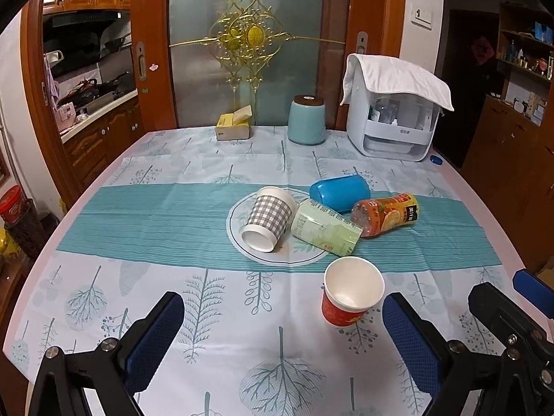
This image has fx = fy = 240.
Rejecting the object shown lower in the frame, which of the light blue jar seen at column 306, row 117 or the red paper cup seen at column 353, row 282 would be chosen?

the light blue jar

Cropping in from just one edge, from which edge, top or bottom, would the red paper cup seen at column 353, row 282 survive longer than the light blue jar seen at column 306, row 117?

top

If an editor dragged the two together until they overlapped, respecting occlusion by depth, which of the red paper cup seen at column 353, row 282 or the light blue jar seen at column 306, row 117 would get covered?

the light blue jar

